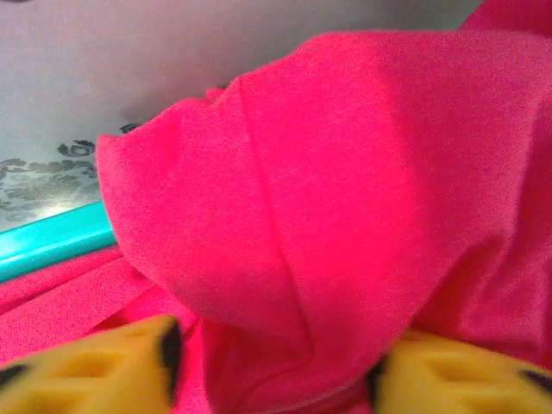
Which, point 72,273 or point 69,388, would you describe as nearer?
point 69,388

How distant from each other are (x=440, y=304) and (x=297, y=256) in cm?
3.6

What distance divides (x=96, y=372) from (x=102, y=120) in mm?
89

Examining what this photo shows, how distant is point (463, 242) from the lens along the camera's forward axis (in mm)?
73

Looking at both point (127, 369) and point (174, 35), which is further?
point (174, 35)

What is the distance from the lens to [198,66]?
0.113 meters

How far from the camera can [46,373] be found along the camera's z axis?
63 millimetres

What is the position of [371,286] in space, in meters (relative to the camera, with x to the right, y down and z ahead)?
(0.022, 0.017, 0.075)

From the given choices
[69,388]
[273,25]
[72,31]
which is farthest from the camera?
[273,25]

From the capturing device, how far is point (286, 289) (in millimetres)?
78

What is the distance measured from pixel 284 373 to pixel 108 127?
0.354 feet

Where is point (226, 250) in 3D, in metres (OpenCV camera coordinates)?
(-0.010, 0.010, 0.080)

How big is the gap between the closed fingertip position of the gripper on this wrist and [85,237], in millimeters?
79

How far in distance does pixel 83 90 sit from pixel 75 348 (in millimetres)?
77

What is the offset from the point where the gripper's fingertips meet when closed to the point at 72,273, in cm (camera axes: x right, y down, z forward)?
(-7.4, -1.1, 3.1)

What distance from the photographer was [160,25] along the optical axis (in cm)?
9.2

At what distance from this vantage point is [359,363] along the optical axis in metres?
0.076

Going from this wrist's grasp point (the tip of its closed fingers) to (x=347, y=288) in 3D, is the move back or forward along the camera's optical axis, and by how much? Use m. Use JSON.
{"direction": "back", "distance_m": 0.018}

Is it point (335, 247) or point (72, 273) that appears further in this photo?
point (72, 273)

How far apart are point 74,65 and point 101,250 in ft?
0.215

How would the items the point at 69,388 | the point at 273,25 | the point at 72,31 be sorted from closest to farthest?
the point at 69,388 → the point at 72,31 → the point at 273,25

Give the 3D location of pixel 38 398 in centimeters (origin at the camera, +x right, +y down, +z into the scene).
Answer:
(-4.2, 3.4, 6.0)

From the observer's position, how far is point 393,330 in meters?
0.074

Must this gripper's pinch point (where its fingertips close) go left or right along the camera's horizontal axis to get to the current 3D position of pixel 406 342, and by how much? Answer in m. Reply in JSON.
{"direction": "right", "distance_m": 0.030}

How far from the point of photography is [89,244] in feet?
0.410

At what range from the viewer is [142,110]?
127 mm

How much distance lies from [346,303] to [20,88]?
0.355 feet
